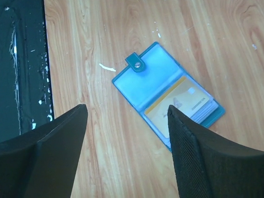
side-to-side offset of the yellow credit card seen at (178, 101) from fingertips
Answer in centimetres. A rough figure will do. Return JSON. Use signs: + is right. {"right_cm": 7}
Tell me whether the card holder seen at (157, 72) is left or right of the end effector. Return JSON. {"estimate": "right"}
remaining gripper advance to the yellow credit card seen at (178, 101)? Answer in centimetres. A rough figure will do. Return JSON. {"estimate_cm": 10}
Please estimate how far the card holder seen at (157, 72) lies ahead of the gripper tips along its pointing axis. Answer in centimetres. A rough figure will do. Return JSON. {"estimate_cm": 14}
